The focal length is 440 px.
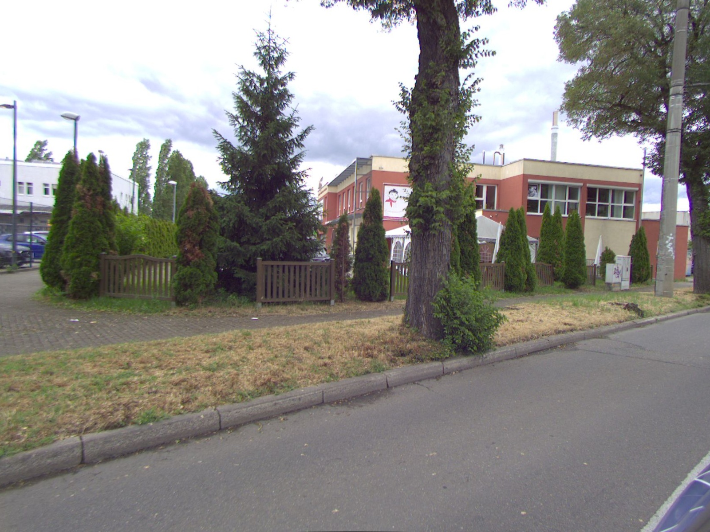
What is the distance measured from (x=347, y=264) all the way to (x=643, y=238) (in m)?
20.9

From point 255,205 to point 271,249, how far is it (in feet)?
4.93

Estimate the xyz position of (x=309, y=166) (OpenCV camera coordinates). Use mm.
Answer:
(-1257, -2660, 12207)

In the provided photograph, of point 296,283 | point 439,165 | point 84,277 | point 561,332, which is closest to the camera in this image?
point 439,165

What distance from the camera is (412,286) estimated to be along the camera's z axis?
672cm

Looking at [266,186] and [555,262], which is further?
[555,262]

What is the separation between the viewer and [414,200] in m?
6.56

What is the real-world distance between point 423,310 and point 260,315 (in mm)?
4043

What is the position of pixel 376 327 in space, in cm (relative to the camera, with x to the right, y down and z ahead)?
(35, 94, 705)

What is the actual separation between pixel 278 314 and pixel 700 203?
716 inches

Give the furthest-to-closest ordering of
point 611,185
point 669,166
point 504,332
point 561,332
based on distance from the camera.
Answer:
point 611,185 > point 669,166 > point 561,332 > point 504,332

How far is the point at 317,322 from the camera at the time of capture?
7.82m

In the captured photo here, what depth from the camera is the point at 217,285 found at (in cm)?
1158

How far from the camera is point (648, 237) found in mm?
25151

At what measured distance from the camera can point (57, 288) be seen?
10.3 m

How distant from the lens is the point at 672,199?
51.8 feet

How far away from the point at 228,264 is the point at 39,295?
4.55 metres

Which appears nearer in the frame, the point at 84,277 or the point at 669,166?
the point at 84,277

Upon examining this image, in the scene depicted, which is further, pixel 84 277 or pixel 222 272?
pixel 222 272

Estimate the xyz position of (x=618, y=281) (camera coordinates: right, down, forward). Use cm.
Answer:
(1216, 69, 2037)

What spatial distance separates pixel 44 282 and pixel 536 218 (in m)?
24.6

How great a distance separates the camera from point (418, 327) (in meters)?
6.60

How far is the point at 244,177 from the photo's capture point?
11.7 m
